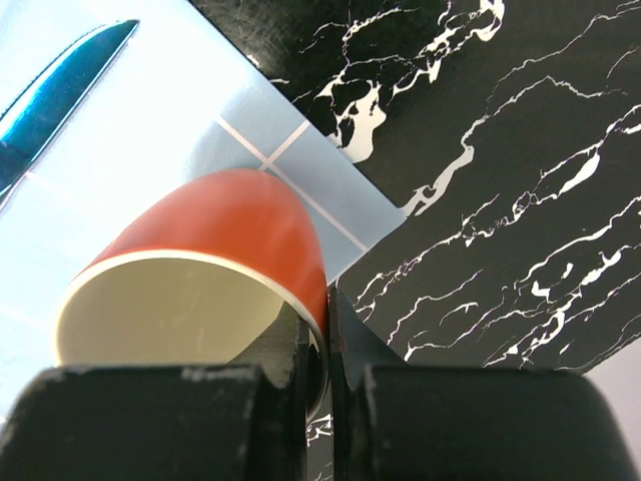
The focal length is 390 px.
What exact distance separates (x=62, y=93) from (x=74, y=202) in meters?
0.05

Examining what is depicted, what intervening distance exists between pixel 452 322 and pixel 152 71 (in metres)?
0.22

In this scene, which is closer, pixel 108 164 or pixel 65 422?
pixel 65 422

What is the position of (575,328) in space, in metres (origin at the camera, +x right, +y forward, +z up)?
(0.175, 0.271, -0.058)

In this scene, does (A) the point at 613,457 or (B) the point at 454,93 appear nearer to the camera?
(A) the point at 613,457

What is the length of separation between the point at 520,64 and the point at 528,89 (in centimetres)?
1.3

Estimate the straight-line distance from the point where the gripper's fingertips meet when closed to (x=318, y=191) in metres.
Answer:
0.07

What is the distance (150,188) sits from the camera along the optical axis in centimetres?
19.6

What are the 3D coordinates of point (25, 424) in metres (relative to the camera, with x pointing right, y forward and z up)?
(-0.024, 0.031, -0.014)

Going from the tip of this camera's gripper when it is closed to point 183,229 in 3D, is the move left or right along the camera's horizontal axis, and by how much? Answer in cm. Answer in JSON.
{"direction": "left", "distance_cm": 3.7}

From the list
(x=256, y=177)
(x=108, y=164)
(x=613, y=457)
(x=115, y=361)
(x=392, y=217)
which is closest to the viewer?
(x=613, y=457)

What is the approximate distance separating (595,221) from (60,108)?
0.29 metres

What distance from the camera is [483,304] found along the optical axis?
0.830 feet

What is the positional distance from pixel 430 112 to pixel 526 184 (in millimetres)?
72

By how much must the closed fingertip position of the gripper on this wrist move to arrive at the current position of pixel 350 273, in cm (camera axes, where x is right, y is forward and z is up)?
(1.7, 8.3, 0.3)

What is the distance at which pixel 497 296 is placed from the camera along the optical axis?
25.1 centimetres

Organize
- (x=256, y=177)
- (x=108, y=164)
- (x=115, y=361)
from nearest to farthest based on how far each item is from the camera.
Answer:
(x=115, y=361) → (x=256, y=177) → (x=108, y=164)

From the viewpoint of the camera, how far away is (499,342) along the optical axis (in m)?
0.27

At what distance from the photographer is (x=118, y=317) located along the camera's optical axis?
133 mm

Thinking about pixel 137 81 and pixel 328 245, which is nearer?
pixel 137 81

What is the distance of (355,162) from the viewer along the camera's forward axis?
0.660 feet

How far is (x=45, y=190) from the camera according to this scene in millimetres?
191

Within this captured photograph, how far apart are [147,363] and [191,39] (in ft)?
0.44

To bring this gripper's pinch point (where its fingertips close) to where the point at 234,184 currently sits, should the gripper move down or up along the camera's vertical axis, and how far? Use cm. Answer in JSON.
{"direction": "up", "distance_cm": 4.1}

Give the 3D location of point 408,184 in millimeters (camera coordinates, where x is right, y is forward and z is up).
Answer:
(45, 209, 32)

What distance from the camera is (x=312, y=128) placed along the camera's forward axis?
0.623 ft

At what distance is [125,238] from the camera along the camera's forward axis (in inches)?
4.30
